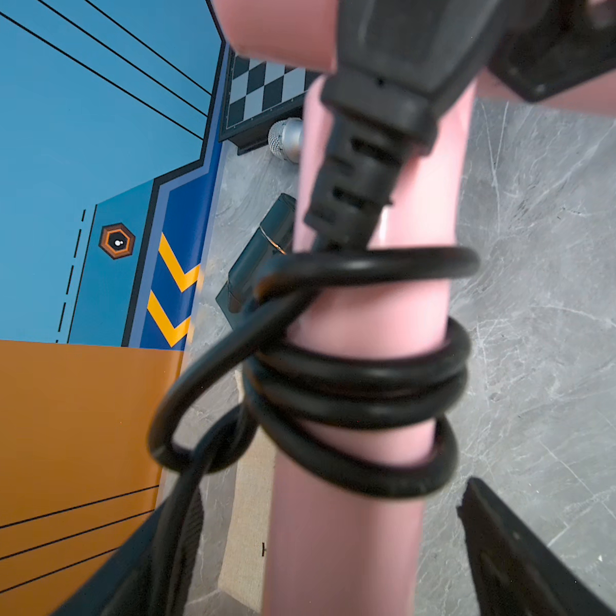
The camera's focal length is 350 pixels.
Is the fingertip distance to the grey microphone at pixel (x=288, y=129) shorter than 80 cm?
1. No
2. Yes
2.
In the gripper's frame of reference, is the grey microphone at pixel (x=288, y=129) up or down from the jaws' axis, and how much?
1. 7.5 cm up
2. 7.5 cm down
1.
